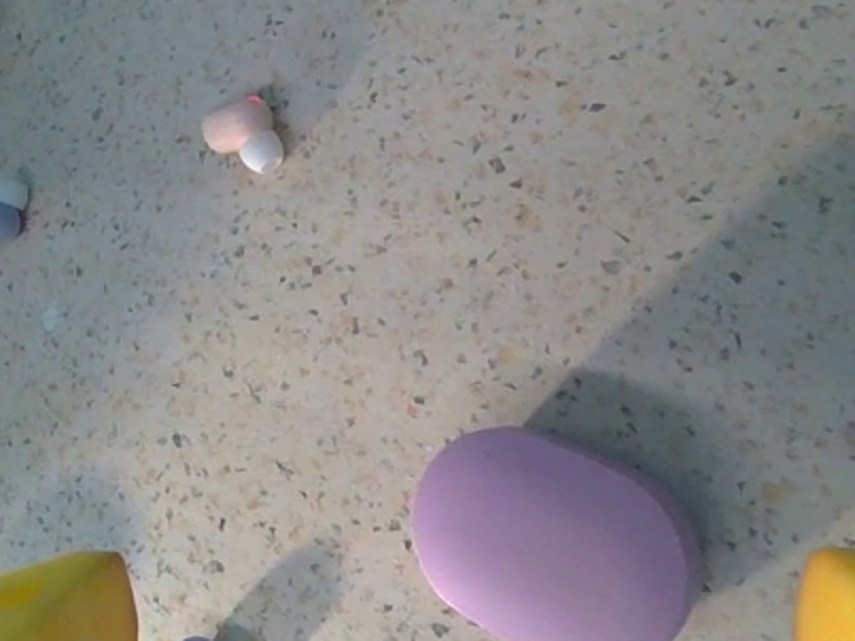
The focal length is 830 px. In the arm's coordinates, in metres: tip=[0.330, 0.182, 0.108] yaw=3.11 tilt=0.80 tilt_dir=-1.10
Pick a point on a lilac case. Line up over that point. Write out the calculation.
Lilac case: at (548, 544)
Where the gripper would land: (630, 544)
Gap right in the picture ≈ -0.016 m
Gap up in the picture ≈ -0.001 m
Picture right, in the arm's axes = (cos(yaw), sin(yaw)) = (cos(3.11), sin(3.11)) = (-1.000, 0.032)
Picture up, in the arm's axes = (-sin(yaw), cos(yaw)) = (-0.032, -1.000)
Move = gap right × picture right + gap up × picture up = -0.016 × (-1.000, 0.032) + (-0.001) × (-0.032, -1.000) = (0.016, 0.000) m
Goal = tip + move = (0.330, 0.182) + (0.016, 0.000) = (0.346, 0.182) m
Length of the move = √(0.016² + 0.000²) = 0.016 m
Lined up before moving (within 0.02 m)? 0.016 < 0.02, so yes
